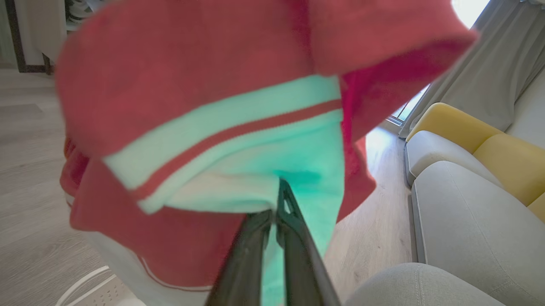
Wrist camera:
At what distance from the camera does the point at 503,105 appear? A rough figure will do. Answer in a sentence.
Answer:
In camera coordinates, the point at 503,105 has a depth of 2.5 meters.
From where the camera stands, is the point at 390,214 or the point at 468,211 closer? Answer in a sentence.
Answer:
For the point at 390,214 versus the point at 468,211, closer to the camera is the point at 468,211.
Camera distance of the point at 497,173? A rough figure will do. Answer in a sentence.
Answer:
The estimated depth of the point at 497,173 from the camera is 1.7 meters.
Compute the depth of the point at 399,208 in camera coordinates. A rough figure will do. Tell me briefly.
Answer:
The depth of the point at 399,208 is 1.3 meters.
